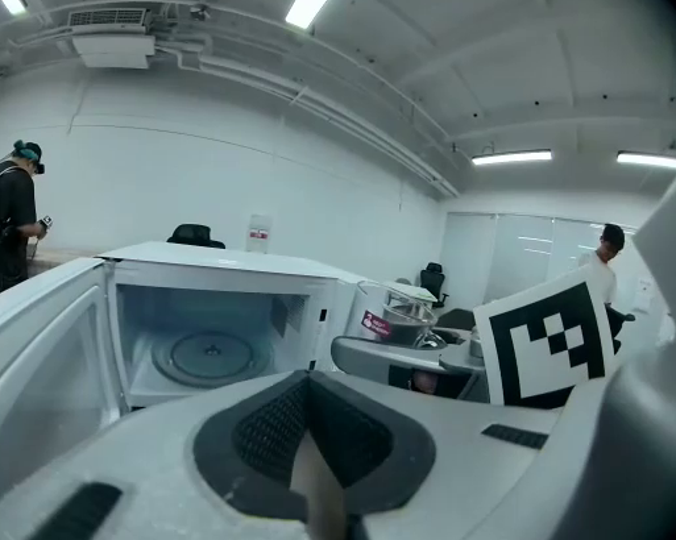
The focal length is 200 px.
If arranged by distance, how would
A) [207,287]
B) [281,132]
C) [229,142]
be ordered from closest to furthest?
[207,287], [229,142], [281,132]

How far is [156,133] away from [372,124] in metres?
2.653

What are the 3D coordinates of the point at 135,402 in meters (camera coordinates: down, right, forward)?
(0.206, -0.299, 0.172)

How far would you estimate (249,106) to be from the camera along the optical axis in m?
1.920

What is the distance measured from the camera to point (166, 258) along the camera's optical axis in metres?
0.204

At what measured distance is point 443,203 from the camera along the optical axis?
4355 mm

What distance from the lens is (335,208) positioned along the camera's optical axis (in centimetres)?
287.6

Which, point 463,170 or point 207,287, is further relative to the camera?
point 463,170

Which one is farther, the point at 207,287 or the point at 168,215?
the point at 168,215

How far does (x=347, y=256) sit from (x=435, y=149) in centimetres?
290.0

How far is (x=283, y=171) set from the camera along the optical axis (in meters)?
2.340

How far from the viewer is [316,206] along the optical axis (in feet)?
8.825

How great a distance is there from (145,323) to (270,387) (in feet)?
1.506

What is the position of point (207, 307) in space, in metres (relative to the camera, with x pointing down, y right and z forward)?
(0.099, -0.337, 0.444)

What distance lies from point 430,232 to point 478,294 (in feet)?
5.491

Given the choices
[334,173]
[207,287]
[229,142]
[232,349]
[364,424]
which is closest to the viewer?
[364,424]

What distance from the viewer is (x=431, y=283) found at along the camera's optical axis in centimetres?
410.5

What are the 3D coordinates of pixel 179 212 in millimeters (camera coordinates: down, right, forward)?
(-646, -1686, 1707)

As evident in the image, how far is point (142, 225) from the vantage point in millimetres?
1485

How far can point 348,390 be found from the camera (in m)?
0.085

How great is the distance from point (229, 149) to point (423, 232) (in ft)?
12.839

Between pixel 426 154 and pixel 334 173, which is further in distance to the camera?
pixel 426 154

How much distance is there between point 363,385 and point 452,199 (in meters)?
5.128
